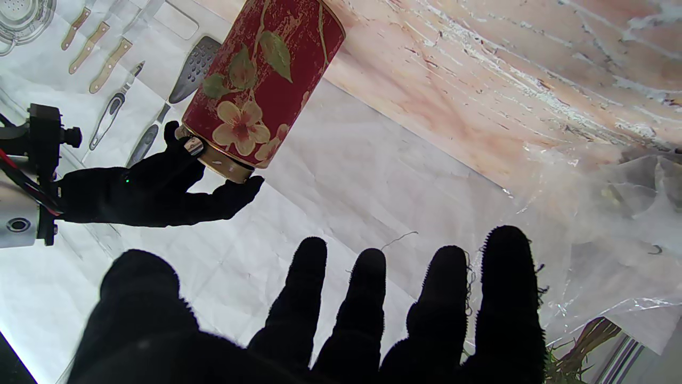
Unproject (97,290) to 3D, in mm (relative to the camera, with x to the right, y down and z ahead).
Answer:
(-541, 204, 642)

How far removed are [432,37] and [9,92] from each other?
41.35 inches

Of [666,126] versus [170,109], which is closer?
[666,126]

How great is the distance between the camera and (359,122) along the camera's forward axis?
0.572m

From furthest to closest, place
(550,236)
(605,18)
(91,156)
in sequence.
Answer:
(91,156) → (550,236) → (605,18)

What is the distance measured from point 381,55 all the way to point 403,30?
7.8cm

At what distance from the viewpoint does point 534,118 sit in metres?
0.234

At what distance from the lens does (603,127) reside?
0.189 metres

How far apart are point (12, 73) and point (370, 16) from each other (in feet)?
3.275

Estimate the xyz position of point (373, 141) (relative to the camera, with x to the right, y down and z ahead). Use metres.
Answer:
(0.064, -0.113, 0.566)

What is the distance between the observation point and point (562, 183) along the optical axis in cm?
19.4

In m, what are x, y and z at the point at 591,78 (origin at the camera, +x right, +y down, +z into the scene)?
(0.137, -0.066, 0.157)

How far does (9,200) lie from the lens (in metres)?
0.210

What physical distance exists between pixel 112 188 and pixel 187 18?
57.9cm

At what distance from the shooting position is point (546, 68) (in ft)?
0.560

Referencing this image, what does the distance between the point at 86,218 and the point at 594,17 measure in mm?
374

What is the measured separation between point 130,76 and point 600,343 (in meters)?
1.067

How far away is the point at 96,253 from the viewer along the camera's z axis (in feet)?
2.134

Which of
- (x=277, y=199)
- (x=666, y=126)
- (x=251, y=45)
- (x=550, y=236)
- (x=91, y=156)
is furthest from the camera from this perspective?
(x=91, y=156)

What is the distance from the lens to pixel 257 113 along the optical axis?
10.79 inches

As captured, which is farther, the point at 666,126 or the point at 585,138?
the point at 585,138

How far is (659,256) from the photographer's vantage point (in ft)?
0.519

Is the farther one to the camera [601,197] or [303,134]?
[303,134]
